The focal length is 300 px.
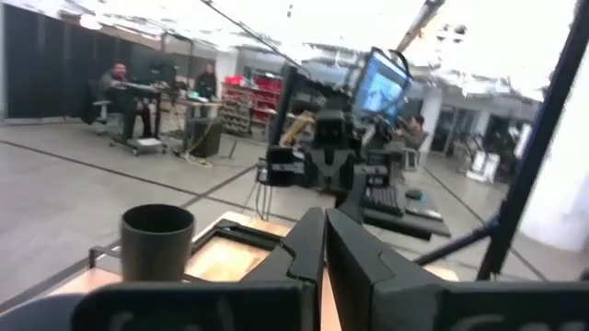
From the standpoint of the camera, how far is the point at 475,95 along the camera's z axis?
389.5cm

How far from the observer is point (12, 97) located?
3619 millimetres

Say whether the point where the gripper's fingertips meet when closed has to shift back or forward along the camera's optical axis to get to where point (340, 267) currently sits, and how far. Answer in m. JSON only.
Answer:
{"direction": "back", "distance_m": 0.028}

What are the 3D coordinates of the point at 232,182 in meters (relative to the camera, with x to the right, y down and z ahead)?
(-0.678, 0.148, 3.126)

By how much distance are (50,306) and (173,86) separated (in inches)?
160.87

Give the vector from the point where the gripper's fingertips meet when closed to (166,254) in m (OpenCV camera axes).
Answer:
(-0.146, 0.070, 0.199)

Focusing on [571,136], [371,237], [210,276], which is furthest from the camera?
[571,136]

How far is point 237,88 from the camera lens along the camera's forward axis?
4389mm

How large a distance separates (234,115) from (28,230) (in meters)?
2.991

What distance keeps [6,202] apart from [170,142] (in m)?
1.873

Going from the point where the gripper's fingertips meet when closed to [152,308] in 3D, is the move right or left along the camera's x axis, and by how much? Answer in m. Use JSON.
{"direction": "left", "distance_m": 0.027}

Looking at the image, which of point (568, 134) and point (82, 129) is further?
point (82, 129)

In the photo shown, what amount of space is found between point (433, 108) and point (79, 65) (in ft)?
16.109

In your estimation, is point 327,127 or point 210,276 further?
point 210,276

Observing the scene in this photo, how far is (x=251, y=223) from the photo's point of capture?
804 millimetres

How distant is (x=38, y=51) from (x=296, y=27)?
332.4cm

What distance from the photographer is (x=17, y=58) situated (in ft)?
11.699

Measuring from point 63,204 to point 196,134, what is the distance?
189.7cm

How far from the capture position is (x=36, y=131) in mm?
3516

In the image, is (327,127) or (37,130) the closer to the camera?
(327,127)

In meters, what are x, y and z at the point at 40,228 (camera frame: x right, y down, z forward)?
(-1.672, 0.391, 1.916)

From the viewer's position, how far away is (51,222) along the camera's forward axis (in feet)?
6.546

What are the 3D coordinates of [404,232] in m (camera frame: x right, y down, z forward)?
(0.367, 0.218, 1.017)

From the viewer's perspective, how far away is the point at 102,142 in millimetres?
3555

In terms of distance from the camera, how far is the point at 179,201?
8.370ft

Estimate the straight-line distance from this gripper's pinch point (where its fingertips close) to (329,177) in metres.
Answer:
0.291

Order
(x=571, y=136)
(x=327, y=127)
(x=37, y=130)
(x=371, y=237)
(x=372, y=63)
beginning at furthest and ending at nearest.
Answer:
1. (x=37, y=130)
2. (x=571, y=136)
3. (x=372, y=63)
4. (x=327, y=127)
5. (x=371, y=237)
